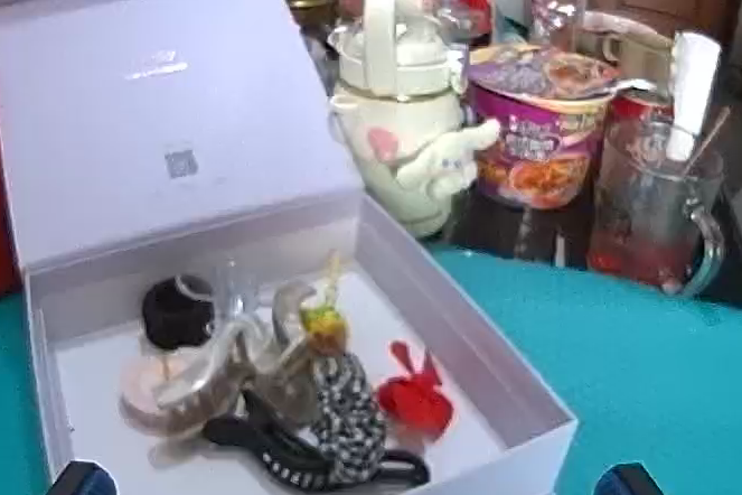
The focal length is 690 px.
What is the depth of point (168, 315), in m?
0.385
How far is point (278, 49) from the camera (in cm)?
47.0
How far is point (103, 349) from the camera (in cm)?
39.7
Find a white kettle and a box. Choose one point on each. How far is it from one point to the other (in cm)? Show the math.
White kettle: at (398, 108), depth ≈ 43.9 cm
Box: at (168, 138), depth ≈ 42.1 cm
Gap in the image plane ≈ 14.9 cm
Depth gap = 43.9 − 42.1 = 1.8 cm
Distance = √(gap in the image plane² + depth gap²) = √(14.9² + 1.8²) = 15.0 cm
